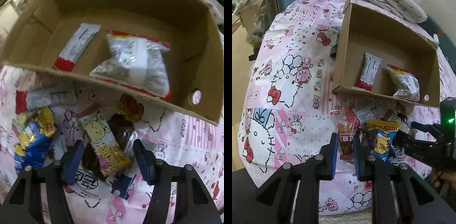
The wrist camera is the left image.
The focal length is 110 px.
Q: How far away from the viewer does the yellow bear-print packet at (106,143) sit? No need to be exact. Answer in a sentence.
A: The yellow bear-print packet at (106,143) sits about 12 centimeters away.
Q: The dark brown packet at (122,130) — depth? No need to be exact. Tell me briefly.
A: About 14 centimeters.
Q: How far away from the viewer does the spot at (172,136) sit? No need to be exact. Tell me briefly.
A: Around 14 centimeters.
Q: how far away is the spot at (83,119) from the camera in this shot
No need to be exact. Tell me briefly.
A: Roughly 14 centimeters.
Q: Has the spot at (187,130) got more than 7 centimeters of space between it and the camera? True or false?
A: True.
